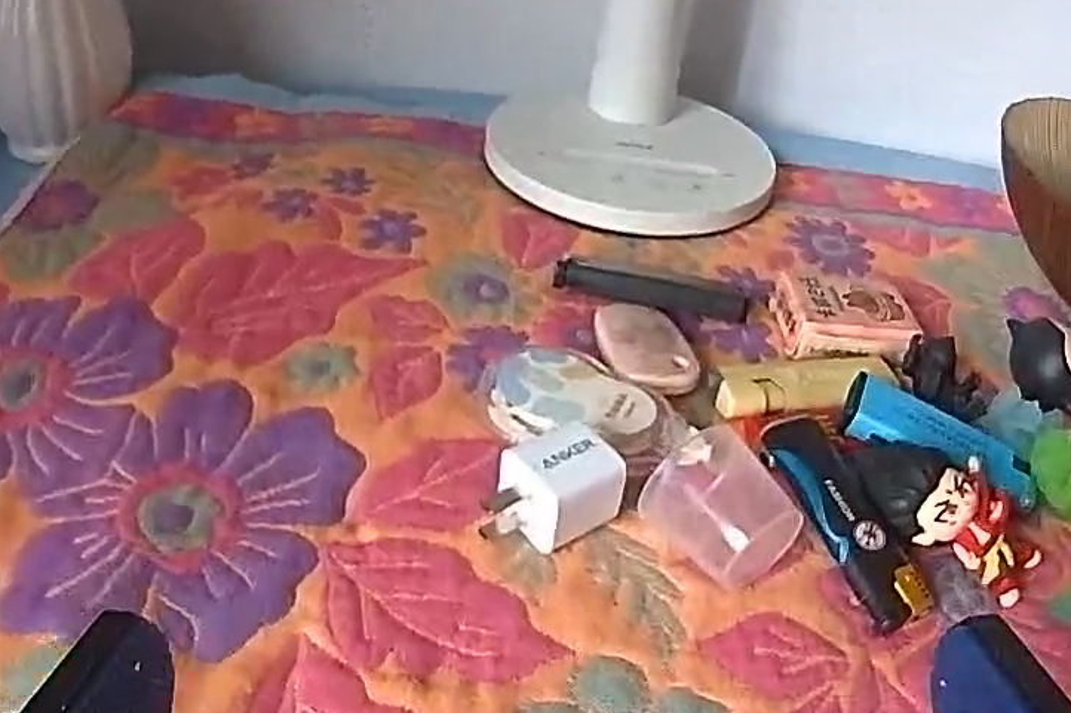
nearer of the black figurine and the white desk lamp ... the black figurine
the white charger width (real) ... 0.039 metres
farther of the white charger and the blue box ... the blue box
